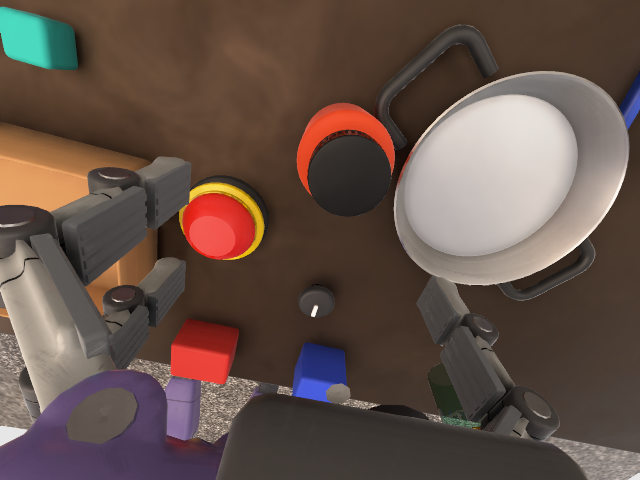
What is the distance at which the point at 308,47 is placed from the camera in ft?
0.660

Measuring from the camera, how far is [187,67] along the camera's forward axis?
0.208 metres

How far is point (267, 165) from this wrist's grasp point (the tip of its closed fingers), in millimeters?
121

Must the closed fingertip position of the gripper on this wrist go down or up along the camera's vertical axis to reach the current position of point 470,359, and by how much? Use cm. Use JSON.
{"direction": "down", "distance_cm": 3.5}

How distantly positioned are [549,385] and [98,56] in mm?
571

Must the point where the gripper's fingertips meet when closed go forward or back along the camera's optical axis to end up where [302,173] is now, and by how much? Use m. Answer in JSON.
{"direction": "forward", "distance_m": 0.023}

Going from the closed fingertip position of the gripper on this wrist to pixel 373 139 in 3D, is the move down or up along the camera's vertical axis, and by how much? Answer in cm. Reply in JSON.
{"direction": "up", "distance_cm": 6.4}

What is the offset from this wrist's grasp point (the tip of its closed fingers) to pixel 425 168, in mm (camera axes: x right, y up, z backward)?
(90, 70, -81)

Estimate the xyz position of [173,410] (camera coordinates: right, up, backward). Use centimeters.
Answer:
(-32.9, -38.3, -65.1)

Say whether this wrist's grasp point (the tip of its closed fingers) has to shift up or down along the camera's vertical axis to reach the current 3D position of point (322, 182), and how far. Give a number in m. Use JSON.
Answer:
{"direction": "up", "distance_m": 0.041}

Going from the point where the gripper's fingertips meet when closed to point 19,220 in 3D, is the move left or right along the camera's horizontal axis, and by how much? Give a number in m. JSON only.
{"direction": "left", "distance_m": 0.063}

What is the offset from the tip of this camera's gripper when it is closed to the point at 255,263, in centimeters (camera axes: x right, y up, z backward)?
(-5.9, -1.1, -13.4)

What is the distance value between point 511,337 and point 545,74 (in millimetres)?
272

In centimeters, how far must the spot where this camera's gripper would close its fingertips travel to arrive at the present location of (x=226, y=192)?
11.7

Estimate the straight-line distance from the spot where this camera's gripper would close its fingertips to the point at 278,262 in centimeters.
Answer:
13.8

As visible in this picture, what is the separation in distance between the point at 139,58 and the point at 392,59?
0.587 ft

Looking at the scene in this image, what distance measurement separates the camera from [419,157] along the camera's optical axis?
0.231 m

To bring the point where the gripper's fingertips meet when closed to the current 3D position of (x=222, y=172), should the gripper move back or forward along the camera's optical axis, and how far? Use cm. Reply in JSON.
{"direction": "forward", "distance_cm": 9.1}

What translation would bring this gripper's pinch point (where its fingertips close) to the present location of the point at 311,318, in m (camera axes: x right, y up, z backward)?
(-0.005, -0.075, -0.167)

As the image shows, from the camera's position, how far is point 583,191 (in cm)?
23.2
